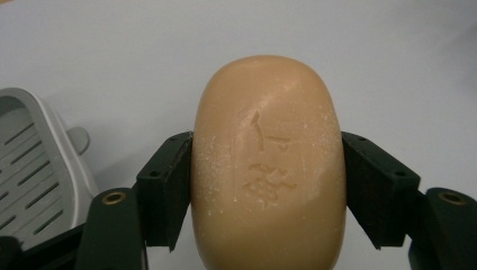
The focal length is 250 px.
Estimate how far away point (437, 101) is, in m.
0.21
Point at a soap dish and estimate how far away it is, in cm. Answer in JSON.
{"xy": [48, 189], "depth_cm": 13.3}
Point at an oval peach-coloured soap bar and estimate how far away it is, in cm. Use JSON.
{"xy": [269, 197], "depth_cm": 7.3}
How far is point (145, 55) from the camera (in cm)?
23.9
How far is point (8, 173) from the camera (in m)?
0.14
